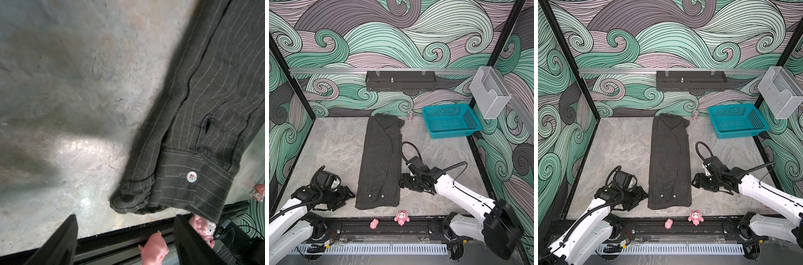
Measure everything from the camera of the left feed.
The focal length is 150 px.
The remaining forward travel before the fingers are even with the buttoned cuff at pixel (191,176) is 68 millimeters.
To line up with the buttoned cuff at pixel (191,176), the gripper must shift right.
